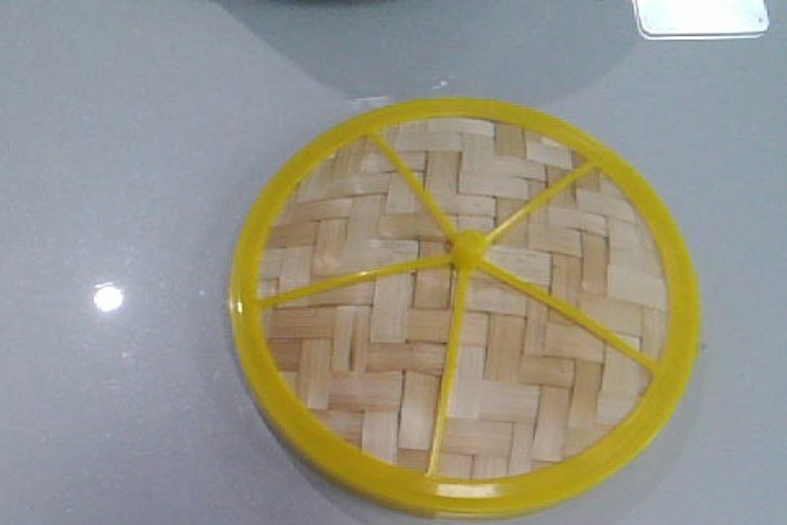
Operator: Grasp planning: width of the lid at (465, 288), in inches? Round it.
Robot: 9 inches
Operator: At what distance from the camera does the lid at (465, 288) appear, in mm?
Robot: 362 millimeters
